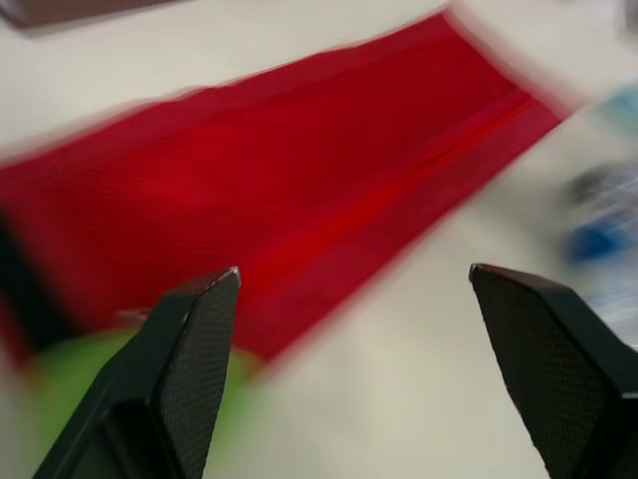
closest between the spot at x=611, y=122 and the spot at x=510, y=340: the spot at x=510, y=340
closest between the spot at x=563, y=249 and the spot at x=337, y=326: the spot at x=337, y=326
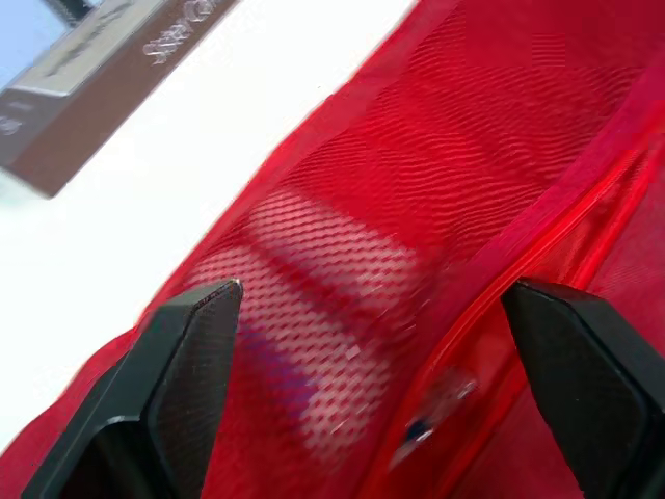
closest between the spot at x=154, y=113 and the spot at x=411, y=204: the spot at x=411, y=204
closest between the spot at x=582, y=370 and the spot at x=386, y=254: the spot at x=582, y=370
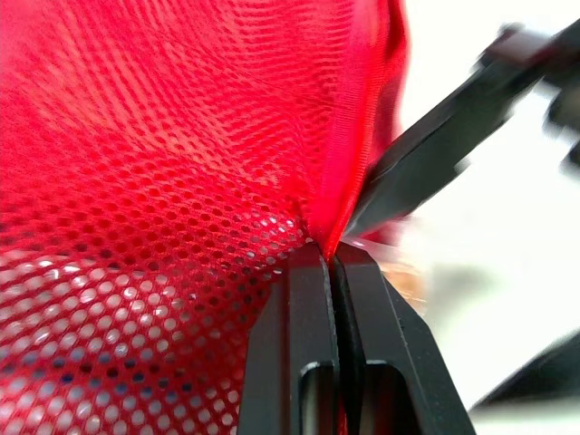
closest between the spot at x=282, y=243 and the spot at x=26, y=353: the spot at x=26, y=353
